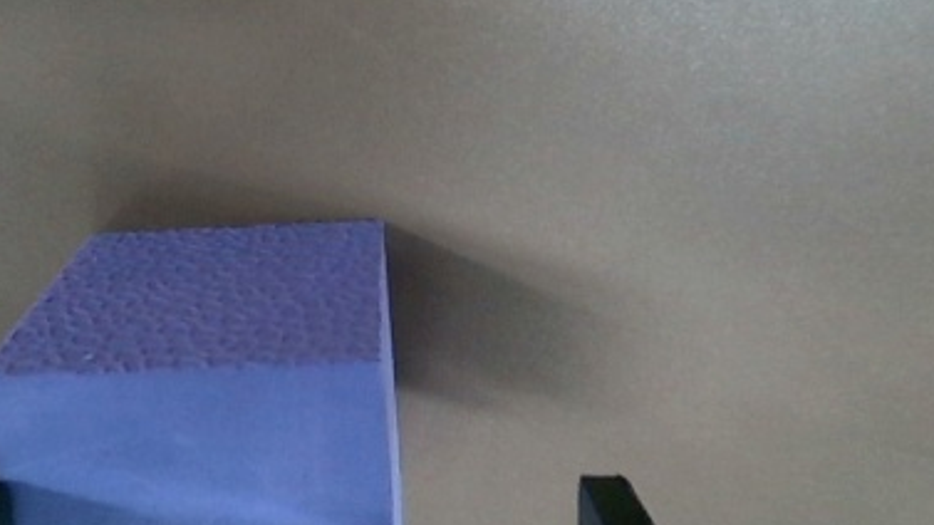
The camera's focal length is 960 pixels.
Q: What is the fingertip distance to the purple block?
(a) 7.7 cm (b) 1.7 cm (c) 3.7 cm (d) 0.8 cm
A: c
